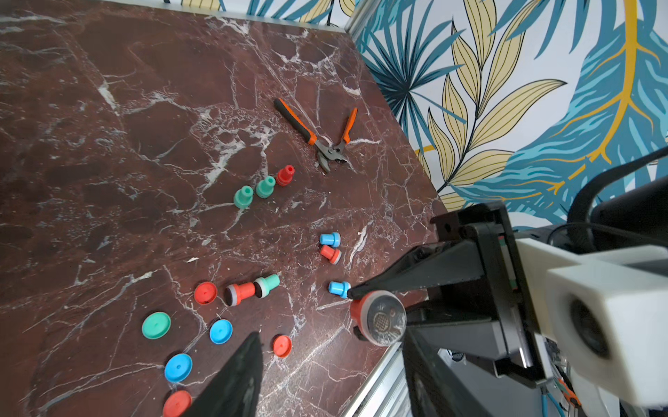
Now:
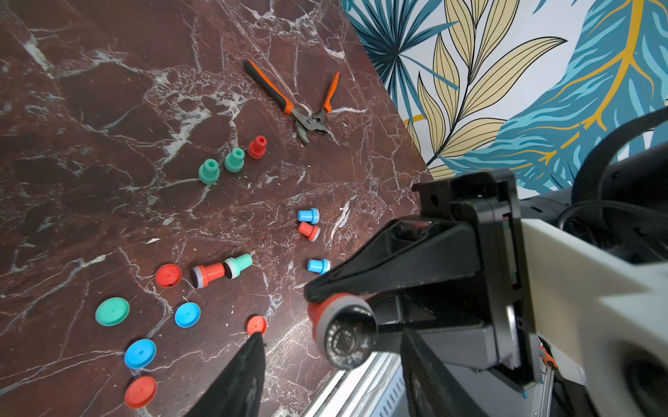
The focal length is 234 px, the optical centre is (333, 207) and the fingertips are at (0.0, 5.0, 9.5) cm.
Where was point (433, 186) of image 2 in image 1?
[446, 216]
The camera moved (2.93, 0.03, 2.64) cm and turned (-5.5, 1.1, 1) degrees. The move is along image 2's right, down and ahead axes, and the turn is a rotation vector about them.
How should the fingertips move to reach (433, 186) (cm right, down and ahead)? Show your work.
Match in image 1: (446, 216)
Lens distortion: small
Without the rotation = (446, 216) rotated by (5.5, -1.1, -1) degrees = (441, 192)
Parallax in x = 441 - 433 = 8 px, too small to triangulate
Depth by eye ≈ 14.8 cm
Right of the camera = (x - centre x) × depth / focal length = (433 - 333) × 14.8 / 234 = 6.3 cm
Down from the camera = (y - centre y) × depth / focal length = (186 - 207) × 14.8 / 234 = -1.3 cm
Offset = (right, down, depth) - fingertips = (6.3, -1.3, 14.8) - (0.0, 5.0, 9.5) = (6.3, -6.3, 5.3) cm
Is that point where the fingertips would close? no
